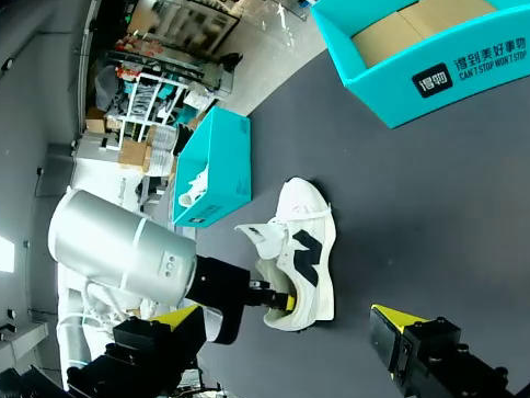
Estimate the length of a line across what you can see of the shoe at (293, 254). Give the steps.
Actual span ≈ 13.7 cm
Edge pixels: (260, 265), (333, 242)
Span in the image = sqrt((333 - 260)^2 + (265 - 242)^2) = 77 px
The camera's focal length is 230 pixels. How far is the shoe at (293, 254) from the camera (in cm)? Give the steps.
Distance = focal length * actual span / span in the image = 230 * 13.7 / 77 = 40.9 cm
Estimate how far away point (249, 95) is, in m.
2.427
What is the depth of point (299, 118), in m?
0.527
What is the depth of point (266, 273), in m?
0.396
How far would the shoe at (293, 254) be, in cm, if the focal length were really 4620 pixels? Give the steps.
Distance = focal length * actual span / span in the image = 4620 * 13.7 / 77 = 822.0 cm
